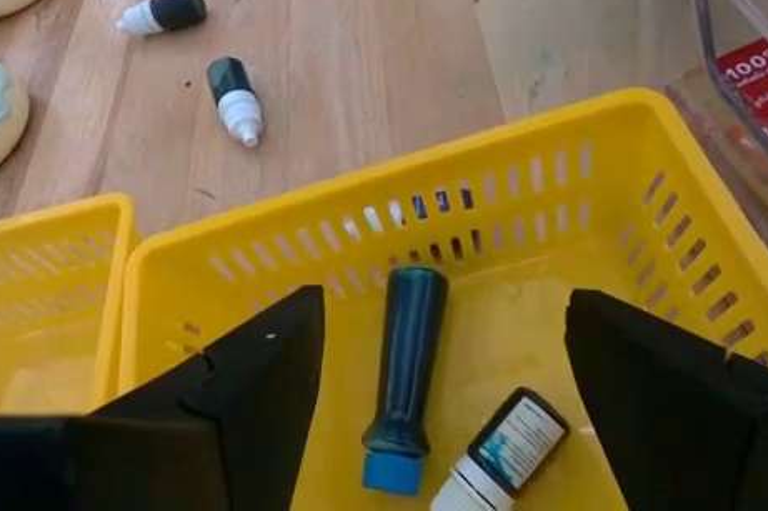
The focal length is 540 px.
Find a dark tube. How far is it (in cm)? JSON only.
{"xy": [400, 373], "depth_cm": 15.8}
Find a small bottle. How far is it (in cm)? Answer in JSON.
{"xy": [502, 448], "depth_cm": 14.2}
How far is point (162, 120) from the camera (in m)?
0.26
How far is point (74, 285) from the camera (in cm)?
19.4
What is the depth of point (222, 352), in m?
0.07
